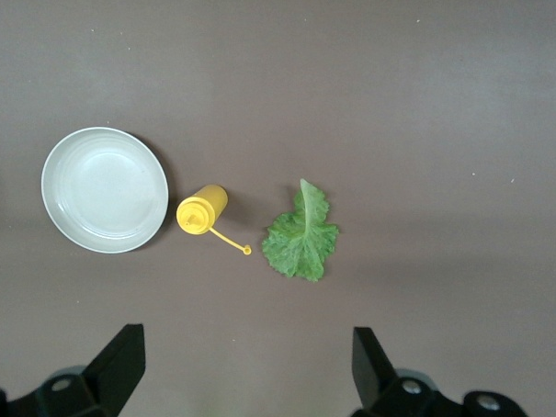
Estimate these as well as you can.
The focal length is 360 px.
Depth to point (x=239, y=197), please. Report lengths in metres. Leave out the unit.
0.574
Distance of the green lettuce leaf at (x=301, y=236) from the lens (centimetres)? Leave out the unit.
56.6
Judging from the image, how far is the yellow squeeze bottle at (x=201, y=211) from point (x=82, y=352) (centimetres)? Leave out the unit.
41.6
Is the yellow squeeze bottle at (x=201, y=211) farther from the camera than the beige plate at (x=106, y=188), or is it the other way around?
beige plate
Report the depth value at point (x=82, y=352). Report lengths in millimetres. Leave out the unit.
630
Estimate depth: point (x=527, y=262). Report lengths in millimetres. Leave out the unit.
596
